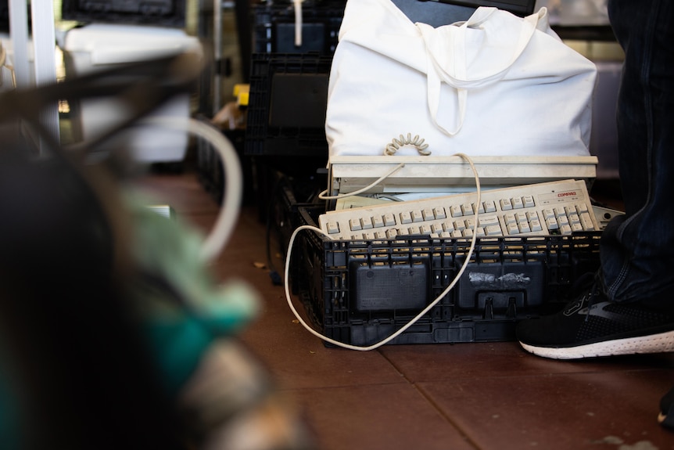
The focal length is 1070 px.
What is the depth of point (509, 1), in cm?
210.8
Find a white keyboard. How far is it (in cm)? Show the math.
Position in the image: (461, 215)
Edges: (320, 225), (590, 206)
Size in pixels = √((590 - 320)² + (225 - 206)²) = 271 px
Actual size ≈ 46.7 cm
Distance from the camera = focal length × actual size / size in pixels = 1070 × 46.7 / 271 = 184.4 cm
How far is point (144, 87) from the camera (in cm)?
106.5
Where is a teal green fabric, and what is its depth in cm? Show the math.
Position in the image: (191, 286)
Edges: (146, 199), (198, 363)
Size in pixels = √((198 - 146)² + (363 - 199)²) = 172 px
Actual size ≈ 17.4 cm
Distance from the camera = focal length × actual size / size in pixels = 1070 × 17.4 / 172 = 108.2 cm
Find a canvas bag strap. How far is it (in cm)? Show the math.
Position in the image: (457, 58)
Edges: (428, 94), (543, 9)
Size in pixels = √((543 - 428)² + (94 - 9)²) = 143 px
Actual size ≈ 24.9 cm
Distance from the camera = focal length × actual size / size in pixels = 1070 × 24.9 / 143 = 186.3 cm
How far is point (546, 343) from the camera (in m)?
1.731
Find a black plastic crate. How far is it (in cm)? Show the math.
Position in the image: (424, 272)
Edges: (298, 289), (598, 265)
Size in pixels = √((598 - 298)² + (289 - 265)²) = 301 px
Actual size ≈ 50.2 cm
Distance from the camera = focal length × actual size / size in pixels = 1070 × 50.2 / 301 = 178.5 cm
